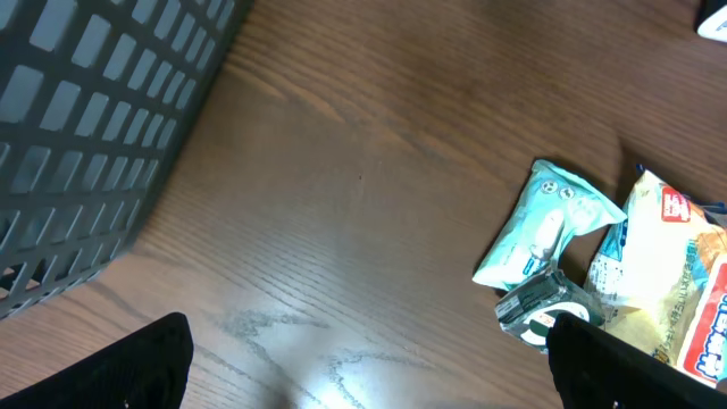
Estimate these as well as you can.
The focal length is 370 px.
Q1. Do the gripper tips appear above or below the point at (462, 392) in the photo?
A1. above

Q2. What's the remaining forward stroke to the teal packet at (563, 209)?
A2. 20.7 cm

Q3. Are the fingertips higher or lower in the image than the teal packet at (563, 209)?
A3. lower

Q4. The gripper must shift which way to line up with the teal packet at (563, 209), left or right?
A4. right

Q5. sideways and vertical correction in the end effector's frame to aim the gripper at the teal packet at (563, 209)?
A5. 16.8 cm right; 6.8 cm down

